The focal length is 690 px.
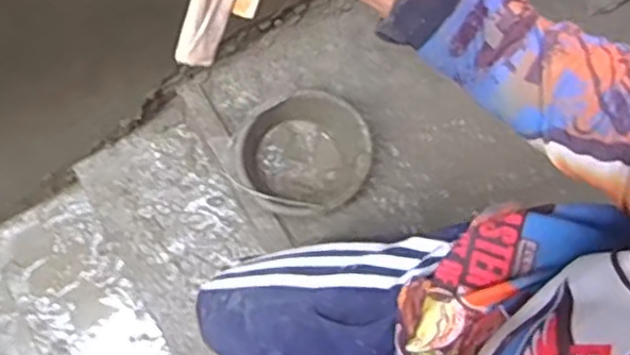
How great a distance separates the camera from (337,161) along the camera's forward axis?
147.1 cm

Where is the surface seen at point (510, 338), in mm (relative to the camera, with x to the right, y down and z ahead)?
(98, 80, 367)

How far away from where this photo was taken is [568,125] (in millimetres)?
444

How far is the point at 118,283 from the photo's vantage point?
1.71 metres

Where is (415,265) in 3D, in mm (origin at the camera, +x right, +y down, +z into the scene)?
(90, 78, 643)

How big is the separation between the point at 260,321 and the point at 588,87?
0.45 meters

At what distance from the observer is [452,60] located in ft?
1.50

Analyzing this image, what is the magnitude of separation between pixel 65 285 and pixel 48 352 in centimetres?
16.2

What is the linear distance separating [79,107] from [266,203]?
0.39 meters

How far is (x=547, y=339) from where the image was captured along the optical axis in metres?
0.32

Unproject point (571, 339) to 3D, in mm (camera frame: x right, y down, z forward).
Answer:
(105, 66, 304)

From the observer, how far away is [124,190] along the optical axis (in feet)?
5.16

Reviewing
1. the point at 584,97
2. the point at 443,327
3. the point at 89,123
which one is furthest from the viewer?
the point at 89,123

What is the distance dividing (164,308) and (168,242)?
0.478ft

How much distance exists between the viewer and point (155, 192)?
1.58 meters

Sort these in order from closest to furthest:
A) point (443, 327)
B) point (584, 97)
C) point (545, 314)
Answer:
point (545, 314)
point (584, 97)
point (443, 327)

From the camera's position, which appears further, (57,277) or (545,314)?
(57,277)

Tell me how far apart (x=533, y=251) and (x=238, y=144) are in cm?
86.5

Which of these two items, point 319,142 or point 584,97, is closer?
point 584,97

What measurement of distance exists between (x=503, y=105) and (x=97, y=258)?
1.45 metres

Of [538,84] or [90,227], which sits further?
[90,227]

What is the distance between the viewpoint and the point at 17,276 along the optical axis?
5.555 ft

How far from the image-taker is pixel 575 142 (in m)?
0.45
